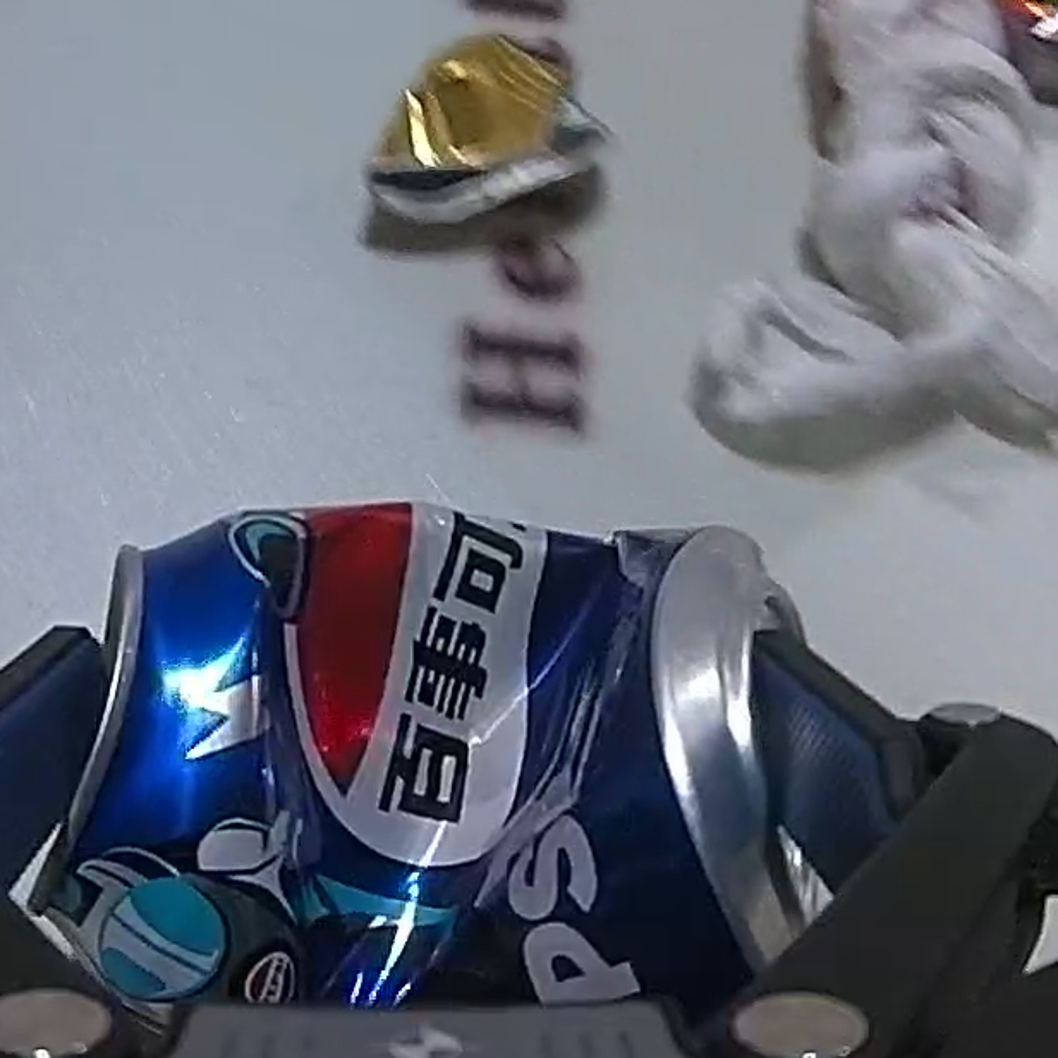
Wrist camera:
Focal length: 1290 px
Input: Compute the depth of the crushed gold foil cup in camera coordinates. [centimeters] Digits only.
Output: 28.2
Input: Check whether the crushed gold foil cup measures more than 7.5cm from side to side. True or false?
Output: False
